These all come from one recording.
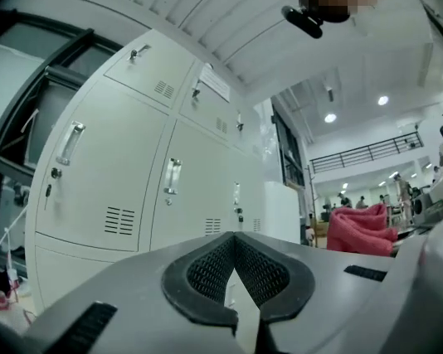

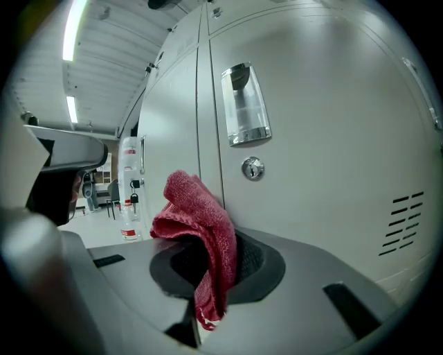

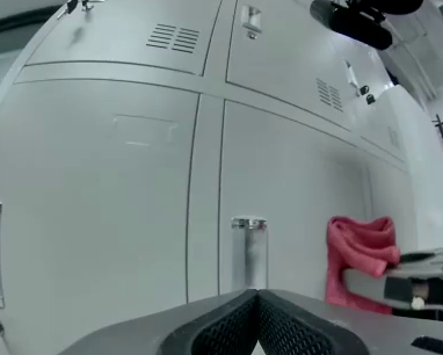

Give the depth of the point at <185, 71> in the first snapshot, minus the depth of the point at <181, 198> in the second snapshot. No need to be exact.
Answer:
412 millimeters.
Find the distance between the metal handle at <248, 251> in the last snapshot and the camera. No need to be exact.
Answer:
About 171 millimeters.
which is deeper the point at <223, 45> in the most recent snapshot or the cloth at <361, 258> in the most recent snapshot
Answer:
The point at <223, 45> in the most recent snapshot.
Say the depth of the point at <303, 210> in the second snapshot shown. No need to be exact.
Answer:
About 73 millimeters.
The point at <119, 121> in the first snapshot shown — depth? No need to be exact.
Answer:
About 286 millimeters.
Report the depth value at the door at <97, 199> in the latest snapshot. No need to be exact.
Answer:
About 148 millimeters.
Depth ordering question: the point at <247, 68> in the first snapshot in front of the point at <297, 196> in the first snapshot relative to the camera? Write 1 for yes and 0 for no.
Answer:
0
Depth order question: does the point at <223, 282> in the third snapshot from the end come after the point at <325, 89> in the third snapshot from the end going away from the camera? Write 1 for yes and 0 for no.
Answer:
0
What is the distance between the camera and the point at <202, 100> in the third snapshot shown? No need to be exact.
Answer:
About 208 millimeters.
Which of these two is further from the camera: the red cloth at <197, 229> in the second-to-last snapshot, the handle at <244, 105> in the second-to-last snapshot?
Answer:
The handle.
